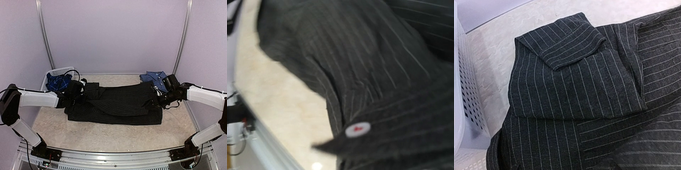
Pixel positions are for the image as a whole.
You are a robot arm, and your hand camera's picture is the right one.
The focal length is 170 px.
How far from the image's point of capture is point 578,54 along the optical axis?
0.777 ft

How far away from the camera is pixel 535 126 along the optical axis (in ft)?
0.704

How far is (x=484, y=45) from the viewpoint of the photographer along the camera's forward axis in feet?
1.109

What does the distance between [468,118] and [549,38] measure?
175 mm

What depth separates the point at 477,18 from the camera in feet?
1.280

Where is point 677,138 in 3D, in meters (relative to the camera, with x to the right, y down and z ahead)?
(0.131, 0.063, 0.167)

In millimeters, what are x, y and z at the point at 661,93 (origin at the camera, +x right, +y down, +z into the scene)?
(123, 11, 199)

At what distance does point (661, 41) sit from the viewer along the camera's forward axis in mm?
232

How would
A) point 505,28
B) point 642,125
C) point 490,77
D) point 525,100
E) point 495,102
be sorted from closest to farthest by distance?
point 642,125
point 525,100
point 495,102
point 490,77
point 505,28

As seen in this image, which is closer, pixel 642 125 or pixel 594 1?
pixel 642 125

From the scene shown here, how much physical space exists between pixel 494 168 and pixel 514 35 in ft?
0.817

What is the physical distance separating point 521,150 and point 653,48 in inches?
9.16

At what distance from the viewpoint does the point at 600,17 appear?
29.2 centimetres

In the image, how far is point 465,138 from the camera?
0.151 metres

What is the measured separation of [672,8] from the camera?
0.242 meters

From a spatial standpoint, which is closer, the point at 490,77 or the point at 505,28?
the point at 490,77

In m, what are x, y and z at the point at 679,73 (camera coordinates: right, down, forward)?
(0.155, -0.016, 0.203)

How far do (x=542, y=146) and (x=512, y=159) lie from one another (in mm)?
44

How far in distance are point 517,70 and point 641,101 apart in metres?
0.173

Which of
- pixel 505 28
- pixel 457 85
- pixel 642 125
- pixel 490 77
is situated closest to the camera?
pixel 457 85

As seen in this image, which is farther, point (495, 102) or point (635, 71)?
point (495, 102)

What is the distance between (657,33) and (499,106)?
278mm

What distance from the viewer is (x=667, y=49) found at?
222mm
